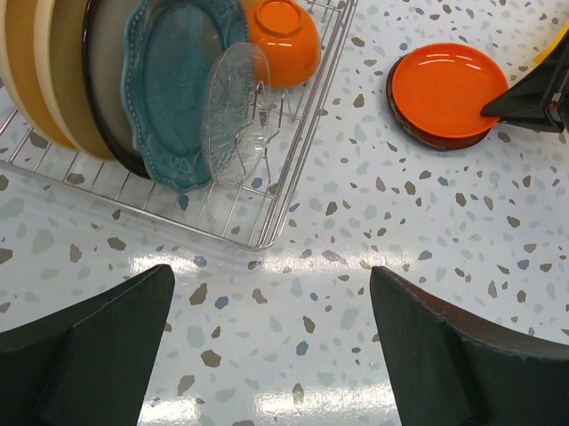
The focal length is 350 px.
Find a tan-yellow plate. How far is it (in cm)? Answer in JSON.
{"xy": [58, 24], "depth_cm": 23.0}
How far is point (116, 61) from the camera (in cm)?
25.3
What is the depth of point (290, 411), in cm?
35.4
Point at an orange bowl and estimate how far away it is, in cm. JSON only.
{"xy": [281, 27], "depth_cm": 39.0}
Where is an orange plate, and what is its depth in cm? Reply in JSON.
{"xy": [445, 82], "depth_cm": 48.1}
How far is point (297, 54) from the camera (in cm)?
40.3
